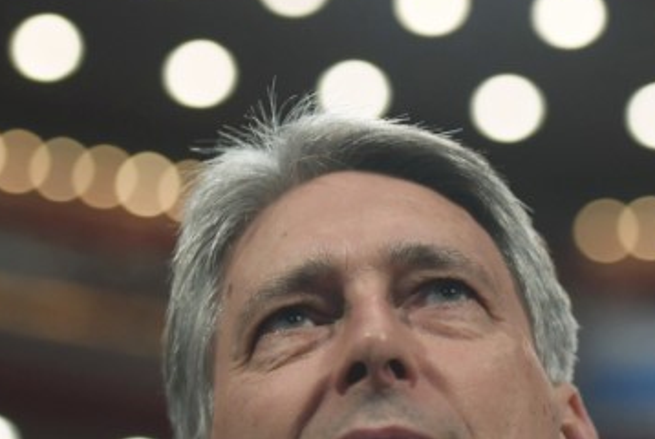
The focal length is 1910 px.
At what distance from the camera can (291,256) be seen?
261 cm

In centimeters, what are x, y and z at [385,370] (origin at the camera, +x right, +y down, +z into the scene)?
(7, 19, 241)

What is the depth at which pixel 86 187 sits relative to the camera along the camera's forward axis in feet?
51.9

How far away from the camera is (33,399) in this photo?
15222 millimetres

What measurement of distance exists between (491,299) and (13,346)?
12.8 m

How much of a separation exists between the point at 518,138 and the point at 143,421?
408cm

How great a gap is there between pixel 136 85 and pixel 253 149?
13131 mm

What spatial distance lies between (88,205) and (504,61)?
3.62 metres

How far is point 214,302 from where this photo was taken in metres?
2.75

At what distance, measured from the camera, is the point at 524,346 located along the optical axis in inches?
102

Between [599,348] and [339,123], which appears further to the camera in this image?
[599,348]

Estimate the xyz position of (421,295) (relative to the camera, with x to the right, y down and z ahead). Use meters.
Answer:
(0.13, 0.10, 2.59)

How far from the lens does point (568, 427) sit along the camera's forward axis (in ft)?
8.92

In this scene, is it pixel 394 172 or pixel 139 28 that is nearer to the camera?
pixel 394 172

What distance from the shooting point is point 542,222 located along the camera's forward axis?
55.3ft

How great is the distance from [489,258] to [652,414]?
13582 mm

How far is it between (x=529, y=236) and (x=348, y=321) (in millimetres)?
418

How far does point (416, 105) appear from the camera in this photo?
53.1ft

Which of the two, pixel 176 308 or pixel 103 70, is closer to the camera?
pixel 176 308

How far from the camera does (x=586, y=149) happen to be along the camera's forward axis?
16.8m

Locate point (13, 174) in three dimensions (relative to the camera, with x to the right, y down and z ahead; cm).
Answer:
(-254, -36, 1566)
